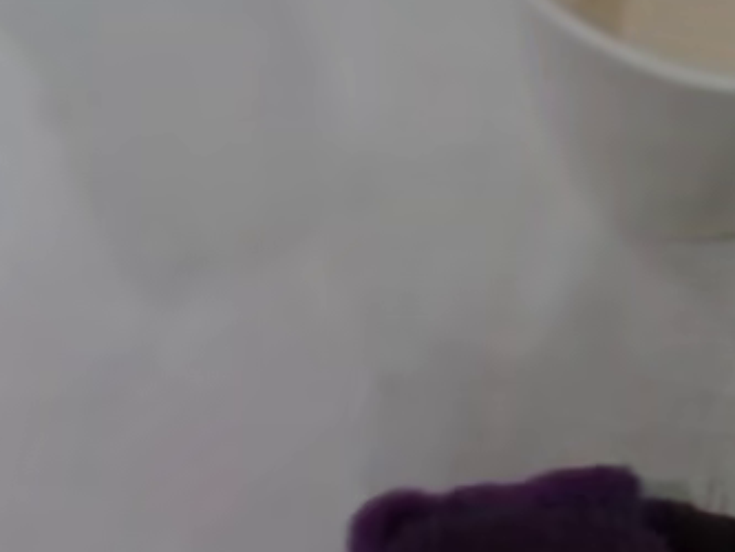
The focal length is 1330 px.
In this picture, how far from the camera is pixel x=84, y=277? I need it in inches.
Around 9.7 in.
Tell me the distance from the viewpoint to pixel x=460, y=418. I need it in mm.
Around 232 mm.
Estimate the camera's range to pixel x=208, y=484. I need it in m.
Around 0.233 m.
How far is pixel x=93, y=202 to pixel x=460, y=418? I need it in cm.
Around 8.0 cm.
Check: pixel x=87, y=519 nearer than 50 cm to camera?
Yes.
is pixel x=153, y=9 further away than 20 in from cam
No.
